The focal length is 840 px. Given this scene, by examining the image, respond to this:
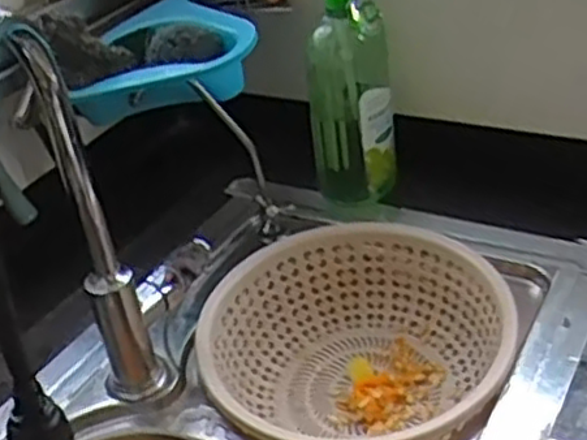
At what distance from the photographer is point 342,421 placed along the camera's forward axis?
85.5 cm

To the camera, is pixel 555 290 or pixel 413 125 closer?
pixel 555 290

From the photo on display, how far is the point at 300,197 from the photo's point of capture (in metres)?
1.095

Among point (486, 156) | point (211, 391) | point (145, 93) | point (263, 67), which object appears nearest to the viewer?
point (211, 391)

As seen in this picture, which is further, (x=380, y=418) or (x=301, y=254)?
(x=301, y=254)

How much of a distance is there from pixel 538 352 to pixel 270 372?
0.297 metres

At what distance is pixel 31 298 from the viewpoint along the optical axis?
3.381 feet

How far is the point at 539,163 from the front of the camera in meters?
0.996

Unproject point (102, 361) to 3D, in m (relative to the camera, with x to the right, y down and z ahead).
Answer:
(-0.182, 0.135, 0.814)

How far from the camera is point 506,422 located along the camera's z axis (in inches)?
27.86

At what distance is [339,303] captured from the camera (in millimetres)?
985

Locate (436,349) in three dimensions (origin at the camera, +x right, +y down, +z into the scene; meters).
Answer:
(0.158, 0.142, 0.927)

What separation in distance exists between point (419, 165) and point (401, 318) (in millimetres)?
199

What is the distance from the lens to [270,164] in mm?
1201

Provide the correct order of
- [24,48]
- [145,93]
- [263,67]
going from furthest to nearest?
[263,67]
[145,93]
[24,48]

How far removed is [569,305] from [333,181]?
338mm

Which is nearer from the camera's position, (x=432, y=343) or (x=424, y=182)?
(x=432, y=343)

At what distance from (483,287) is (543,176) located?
206 millimetres

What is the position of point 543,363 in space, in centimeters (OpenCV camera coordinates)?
(22.7, 13.1, 76.3)

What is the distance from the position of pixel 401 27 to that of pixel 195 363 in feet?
2.442

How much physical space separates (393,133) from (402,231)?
14.4 centimetres

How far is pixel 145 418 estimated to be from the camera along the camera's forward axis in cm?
80.2

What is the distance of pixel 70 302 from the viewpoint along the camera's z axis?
92.3cm
